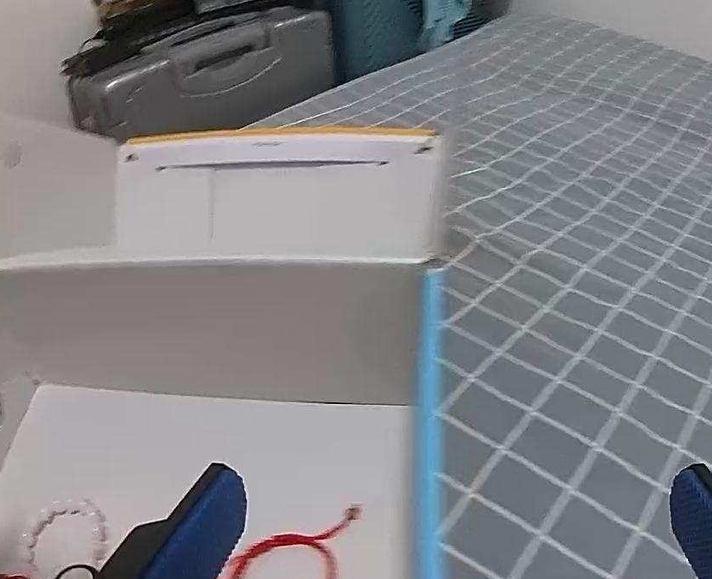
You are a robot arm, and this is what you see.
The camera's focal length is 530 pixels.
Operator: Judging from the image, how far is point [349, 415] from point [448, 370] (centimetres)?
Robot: 8.0 cm
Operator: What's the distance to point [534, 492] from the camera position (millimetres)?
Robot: 284 mm
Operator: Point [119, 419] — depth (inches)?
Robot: 14.0 in
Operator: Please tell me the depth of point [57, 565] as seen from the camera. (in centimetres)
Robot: 27.1 cm
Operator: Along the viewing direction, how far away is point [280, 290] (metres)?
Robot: 0.292 m
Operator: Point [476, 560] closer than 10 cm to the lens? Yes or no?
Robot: no
